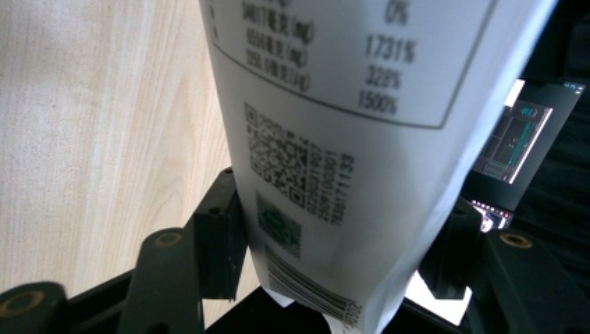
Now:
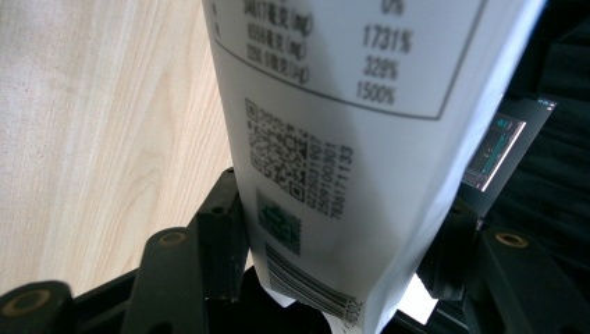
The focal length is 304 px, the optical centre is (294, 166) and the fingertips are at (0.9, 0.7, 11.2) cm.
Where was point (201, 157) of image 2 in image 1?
[221, 164]
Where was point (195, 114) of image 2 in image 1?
[213, 121]
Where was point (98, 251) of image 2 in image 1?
[128, 260]
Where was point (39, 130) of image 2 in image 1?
[67, 144]
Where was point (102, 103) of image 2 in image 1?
[124, 115]
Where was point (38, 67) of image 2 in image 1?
[63, 83]
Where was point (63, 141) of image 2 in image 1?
[90, 154]
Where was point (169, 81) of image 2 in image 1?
[186, 89]
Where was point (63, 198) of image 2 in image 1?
[92, 210]
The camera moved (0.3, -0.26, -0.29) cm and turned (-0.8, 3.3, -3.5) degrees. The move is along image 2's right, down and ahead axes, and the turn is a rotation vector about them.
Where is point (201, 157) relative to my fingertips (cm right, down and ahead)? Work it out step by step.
Same point in image 1: (221, 164)
Lens distortion: small
Corrected for the turn = (221, 164) rotated by (0.8, -3.3, 3.5) degrees = (203, 155)
Shift in x = 203 − 201 = 2 px, too small to triangulate
Estimated depth ≈ 27.1 cm
Right of the camera = (x − centre x) × depth / focal length = (201 − 294) × 27.1 / 304 = -8.3 cm
Down from the camera = (y − centre y) × depth / focal length = (157 − 166) × 27.1 / 304 = -0.8 cm
From the fingertips = (right, down, depth) − fingertips = (-8.3, -0.8, 27.1) − (0.9, 0.7, 11.2) = (-9.2, -1.5, 15.9) cm
If I closed now, would that point be between the fingertips? no
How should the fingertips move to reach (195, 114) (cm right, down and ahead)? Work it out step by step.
Same point in image 1: (213, 121)
Lens distortion: small
Corrected for the turn = (213, 121) rotated by (0.8, -3.3, 3.5) degrees = (197, 110)
Shift in y = 110 − 114 = -4 px, too small to triangulate
Estimated depth ≈ 24.1 cm
Right of the camera = (x − centre x) × depth / focal length = (195 − 294) × 24.1 / 304 = -7.8 cm
Down from the camera = (y − centre y) × depth / focal length = (114 − 166) × 24.1 / 304 = -4.1 cm
From the fingertips = (right, down, depth) − fingertips = (-7.8, -4.1, 24.1) − (0.9, 0.7, 11.2) = (-8.7, -4.8, 12.9) cm
If I closed now, would that point be between the fingertips? no
